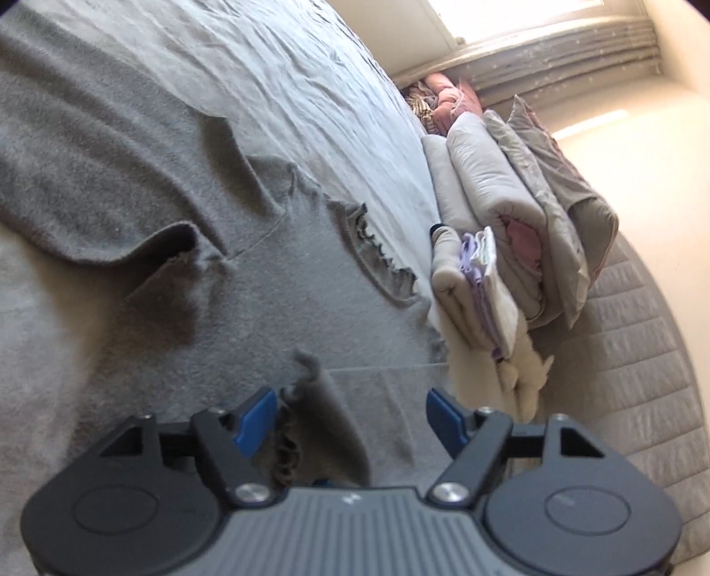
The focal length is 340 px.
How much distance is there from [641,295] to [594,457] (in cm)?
134.2

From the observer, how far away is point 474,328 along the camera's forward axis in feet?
1.823

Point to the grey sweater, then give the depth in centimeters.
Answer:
(183,186), 15.9 centimeters

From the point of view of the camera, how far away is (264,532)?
0.157 ft

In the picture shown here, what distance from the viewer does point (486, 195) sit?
76.8cm

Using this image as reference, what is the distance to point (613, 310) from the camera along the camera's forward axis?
0.965 metres

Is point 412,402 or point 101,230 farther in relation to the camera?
point 412,402

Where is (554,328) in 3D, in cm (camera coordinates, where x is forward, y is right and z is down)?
(102.6, 69.2, 12.8)

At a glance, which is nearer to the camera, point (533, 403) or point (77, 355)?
point (77, 355)

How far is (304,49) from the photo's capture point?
462 mm

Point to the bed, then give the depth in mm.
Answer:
(301, 73), 413 mm

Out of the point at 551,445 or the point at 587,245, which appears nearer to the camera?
the point at 551,445

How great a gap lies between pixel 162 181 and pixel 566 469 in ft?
0.661

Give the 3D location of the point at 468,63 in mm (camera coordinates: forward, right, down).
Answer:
(1870, 776, -1570)

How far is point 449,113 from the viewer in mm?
1643

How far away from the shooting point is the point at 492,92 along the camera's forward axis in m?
2.044

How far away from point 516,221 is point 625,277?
723 mm

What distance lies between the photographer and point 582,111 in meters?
1.822

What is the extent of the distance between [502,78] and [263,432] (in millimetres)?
2640
